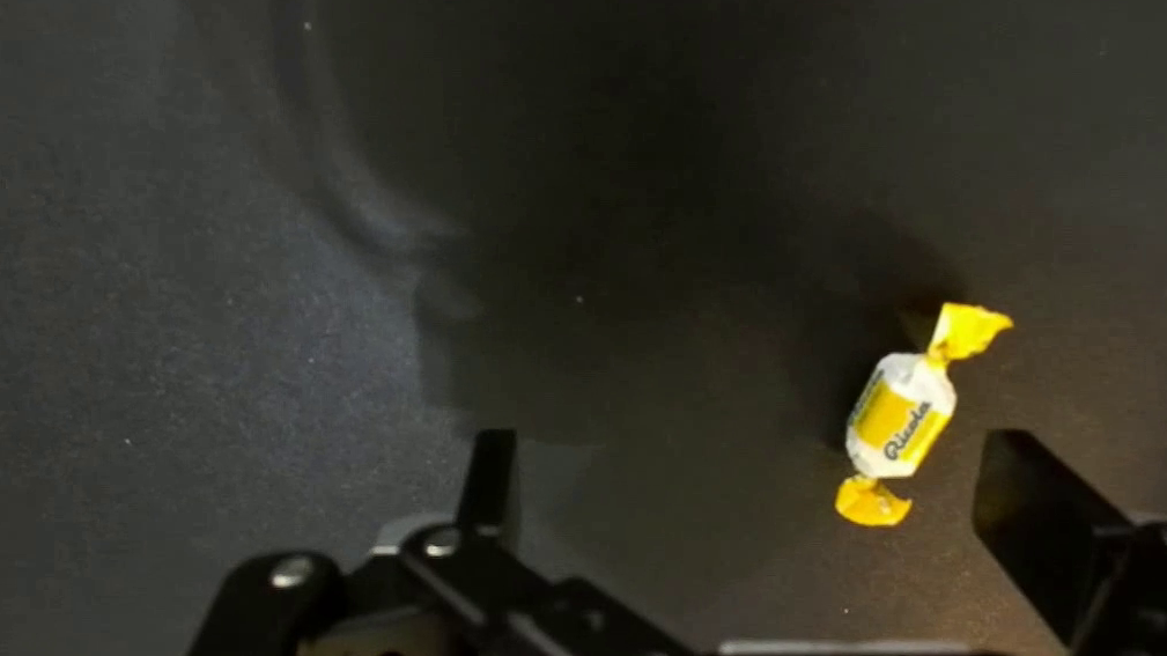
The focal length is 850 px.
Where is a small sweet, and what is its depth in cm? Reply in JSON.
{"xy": [907, 404], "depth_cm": 17.4}
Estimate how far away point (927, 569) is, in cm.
20.8
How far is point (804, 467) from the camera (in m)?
0.20
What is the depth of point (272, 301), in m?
0.19
